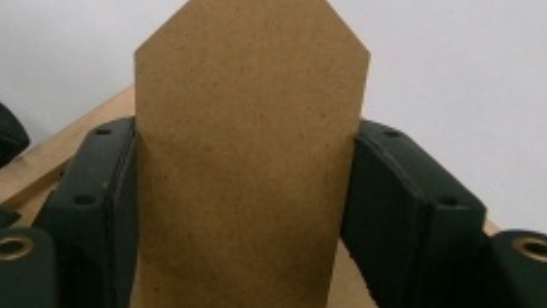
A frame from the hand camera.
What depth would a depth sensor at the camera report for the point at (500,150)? 19.2 cm
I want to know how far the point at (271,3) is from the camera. 8.2 cm
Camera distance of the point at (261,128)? 8.8 cm
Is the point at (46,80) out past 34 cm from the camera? no
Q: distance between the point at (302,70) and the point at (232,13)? 1.4 cm
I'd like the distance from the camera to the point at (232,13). 8.2 cm
